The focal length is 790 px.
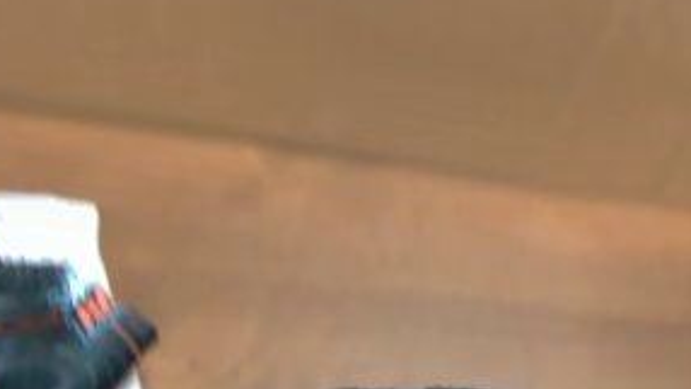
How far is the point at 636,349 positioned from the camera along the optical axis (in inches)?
28.32

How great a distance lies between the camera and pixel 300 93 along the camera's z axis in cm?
77.5

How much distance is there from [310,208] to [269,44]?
164 mm

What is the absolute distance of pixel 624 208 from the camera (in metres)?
0.84

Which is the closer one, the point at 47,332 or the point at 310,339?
the point at 47,332

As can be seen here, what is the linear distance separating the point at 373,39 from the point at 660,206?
382mm

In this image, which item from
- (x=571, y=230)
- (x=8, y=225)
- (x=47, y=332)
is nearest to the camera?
(x=47, y=332)

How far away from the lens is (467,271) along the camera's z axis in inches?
29.68

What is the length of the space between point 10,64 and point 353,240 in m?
0.38

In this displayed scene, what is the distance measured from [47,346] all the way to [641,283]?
54.8 centimetres

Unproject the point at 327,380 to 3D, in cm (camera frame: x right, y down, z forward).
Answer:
(-1.4, 15.4, 65.9)

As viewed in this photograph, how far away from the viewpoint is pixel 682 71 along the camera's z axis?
2.346 feet

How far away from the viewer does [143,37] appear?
0.74m

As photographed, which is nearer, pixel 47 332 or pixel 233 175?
pixel 47 332

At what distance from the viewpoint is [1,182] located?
0.75m

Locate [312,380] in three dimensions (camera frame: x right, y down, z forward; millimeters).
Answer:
(-26, 153, 657)

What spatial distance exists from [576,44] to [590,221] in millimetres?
210

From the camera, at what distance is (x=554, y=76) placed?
28.74 inches

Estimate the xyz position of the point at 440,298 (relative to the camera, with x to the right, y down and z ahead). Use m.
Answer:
(0.089, 0.096, 0.728)

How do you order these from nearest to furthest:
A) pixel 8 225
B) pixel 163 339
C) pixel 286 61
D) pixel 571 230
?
pixel 8 225, pixel 163 339, pixel 286 61, pixel 571 230

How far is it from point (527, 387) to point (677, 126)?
30.8cm

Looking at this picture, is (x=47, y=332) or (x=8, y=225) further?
(x=8, y=225)

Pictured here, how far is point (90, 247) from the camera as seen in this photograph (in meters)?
0.60
